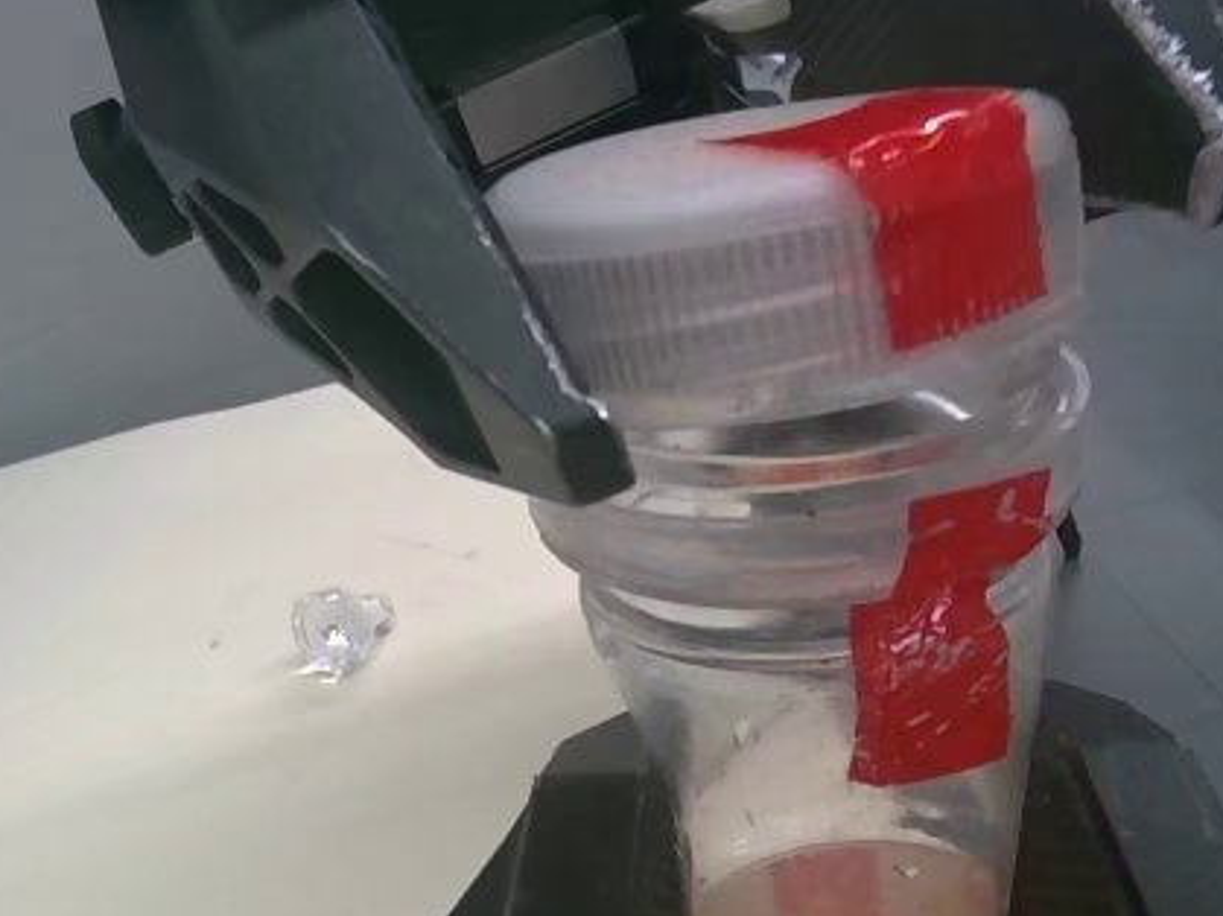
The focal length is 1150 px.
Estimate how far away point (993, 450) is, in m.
0.063
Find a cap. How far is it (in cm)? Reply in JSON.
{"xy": [722, 264], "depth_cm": 6.1}
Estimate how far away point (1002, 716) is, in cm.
7.1
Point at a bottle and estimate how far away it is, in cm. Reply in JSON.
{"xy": [815, 301], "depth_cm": 5.9}
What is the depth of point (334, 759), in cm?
37.5
